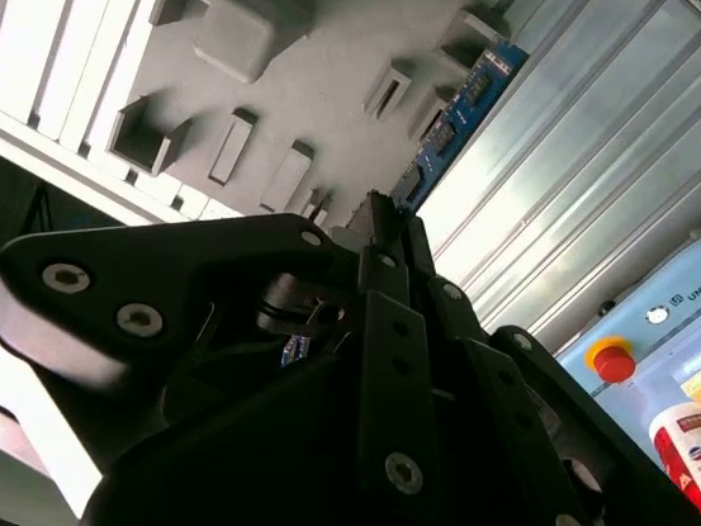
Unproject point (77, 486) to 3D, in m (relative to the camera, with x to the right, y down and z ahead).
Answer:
(-0.038, 0.031, 0.070)

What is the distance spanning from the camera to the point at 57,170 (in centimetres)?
39.7

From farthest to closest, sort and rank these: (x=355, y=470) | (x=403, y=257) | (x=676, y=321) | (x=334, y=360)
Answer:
(x=676, y=321)
(x=403, y=257)
(x=334, y=360)
(x=355, y=470)

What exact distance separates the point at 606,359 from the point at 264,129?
0.32m

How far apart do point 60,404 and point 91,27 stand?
1.153ft

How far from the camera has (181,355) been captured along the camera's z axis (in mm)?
76

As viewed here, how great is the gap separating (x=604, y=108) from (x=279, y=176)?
236mm

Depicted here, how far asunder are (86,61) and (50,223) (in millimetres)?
1124

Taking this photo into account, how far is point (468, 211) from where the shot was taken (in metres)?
0.39

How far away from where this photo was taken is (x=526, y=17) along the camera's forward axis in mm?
322

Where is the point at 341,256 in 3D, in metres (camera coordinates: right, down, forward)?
(-0.002, -0.002, 0.124)

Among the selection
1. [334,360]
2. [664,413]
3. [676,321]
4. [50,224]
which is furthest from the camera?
[50,224]

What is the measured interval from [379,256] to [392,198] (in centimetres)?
4.3

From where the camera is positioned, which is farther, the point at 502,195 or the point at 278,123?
the point at 502,195

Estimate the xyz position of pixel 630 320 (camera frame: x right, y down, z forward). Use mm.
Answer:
(220, 45, 389)

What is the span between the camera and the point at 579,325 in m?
0.44

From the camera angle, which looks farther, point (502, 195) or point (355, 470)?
point (502, 195)

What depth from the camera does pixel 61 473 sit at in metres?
0.07

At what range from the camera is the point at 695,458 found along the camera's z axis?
0.40 meters

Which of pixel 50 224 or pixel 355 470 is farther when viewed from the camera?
pixel 50 224

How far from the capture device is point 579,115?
1.155 ft

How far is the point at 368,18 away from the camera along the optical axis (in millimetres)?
324

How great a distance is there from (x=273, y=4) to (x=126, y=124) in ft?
0.43
